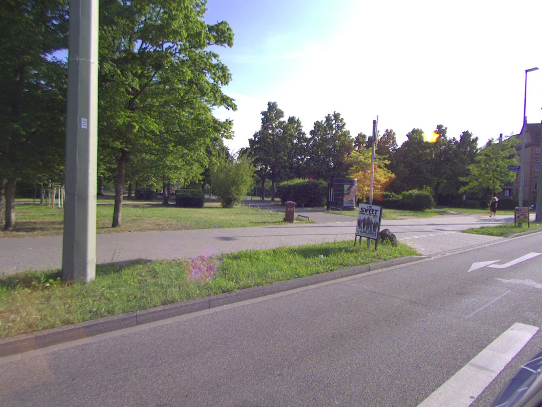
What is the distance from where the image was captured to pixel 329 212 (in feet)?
79.5

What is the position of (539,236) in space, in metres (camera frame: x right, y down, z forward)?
(11.46, 1.35, 14.71)

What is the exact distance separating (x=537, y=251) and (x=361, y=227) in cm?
568

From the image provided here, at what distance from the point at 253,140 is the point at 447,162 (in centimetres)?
3353

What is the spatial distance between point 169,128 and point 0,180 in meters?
5.29

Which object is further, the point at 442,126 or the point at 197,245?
the point at 442,126

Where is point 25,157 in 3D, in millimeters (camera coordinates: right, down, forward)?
(-6942, -1254, 9292)

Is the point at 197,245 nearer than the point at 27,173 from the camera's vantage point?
Yes

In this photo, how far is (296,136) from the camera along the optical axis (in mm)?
54951

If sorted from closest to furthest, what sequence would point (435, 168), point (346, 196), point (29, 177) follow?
point (29, 177) → point (346, 196) → point (435, 168)

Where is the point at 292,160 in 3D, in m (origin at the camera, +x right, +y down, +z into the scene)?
(3.10, -5.94, 48.74)

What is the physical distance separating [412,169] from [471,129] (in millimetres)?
13480

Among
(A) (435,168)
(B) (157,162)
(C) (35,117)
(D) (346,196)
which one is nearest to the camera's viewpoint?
(C) (35,117)

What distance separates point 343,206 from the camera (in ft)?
90.4

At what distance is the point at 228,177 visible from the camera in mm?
28293

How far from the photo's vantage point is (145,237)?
29.1 ft

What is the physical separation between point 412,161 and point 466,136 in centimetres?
972

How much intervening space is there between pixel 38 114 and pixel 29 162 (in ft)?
5.75

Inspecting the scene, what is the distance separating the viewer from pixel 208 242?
8701 millimetres

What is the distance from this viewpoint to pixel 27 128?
325 inches

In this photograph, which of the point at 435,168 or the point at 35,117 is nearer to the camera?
the point at 35,117

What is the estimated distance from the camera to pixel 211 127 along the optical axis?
11762mm

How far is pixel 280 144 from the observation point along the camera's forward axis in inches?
1790
